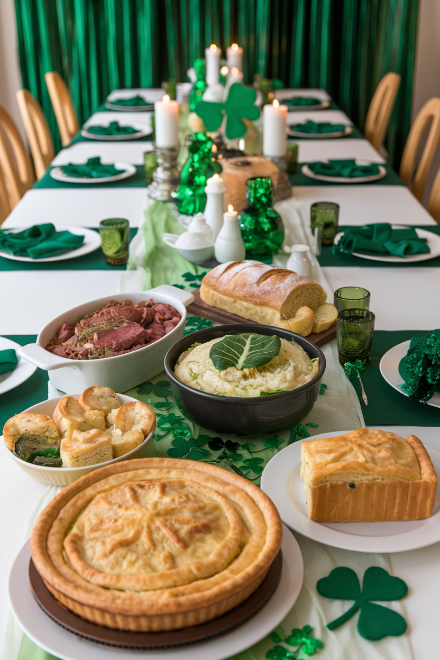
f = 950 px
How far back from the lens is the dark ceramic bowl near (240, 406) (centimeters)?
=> 132.2 cm
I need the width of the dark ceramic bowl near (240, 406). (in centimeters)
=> 20.7 cm
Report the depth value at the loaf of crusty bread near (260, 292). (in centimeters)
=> 169.6 cm
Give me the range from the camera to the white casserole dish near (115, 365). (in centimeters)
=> 145.5 cm
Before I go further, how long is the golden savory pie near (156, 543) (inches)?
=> 11.4 in
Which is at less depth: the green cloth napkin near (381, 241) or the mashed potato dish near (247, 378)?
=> The mashed potato dish
